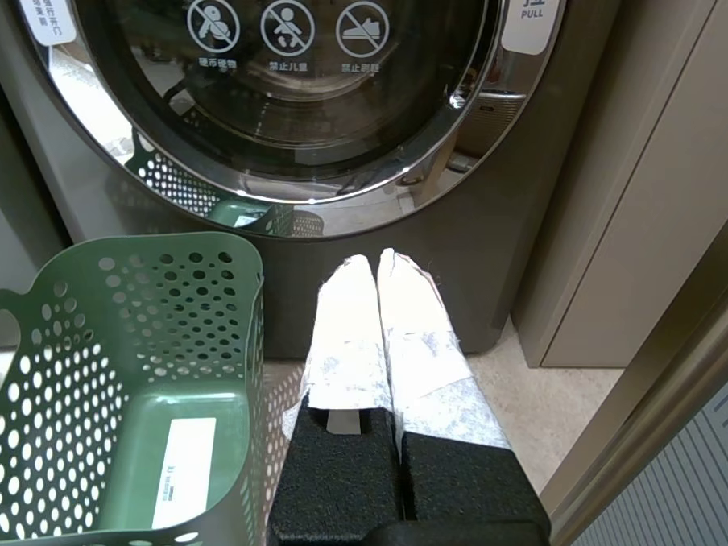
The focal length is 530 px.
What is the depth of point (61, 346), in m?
0.653
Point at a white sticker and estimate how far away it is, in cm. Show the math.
Location: (181, 502)
Edge pixels: (162, 470), (210, 476)
Apparent size = √((210 − 162)² + (476 − 470)²) = 48 px
Actual size ≈ 7.2 cm
Distance = focal length × actual size / apparent size = 530 × 7.2 / 48 = 79.5 cm
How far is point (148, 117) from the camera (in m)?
0.578
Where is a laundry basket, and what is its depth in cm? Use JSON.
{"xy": [102, 476], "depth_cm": 71.9}
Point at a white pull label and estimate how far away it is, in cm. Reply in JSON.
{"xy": [525, 31], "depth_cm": 50.6}
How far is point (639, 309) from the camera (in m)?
0.788
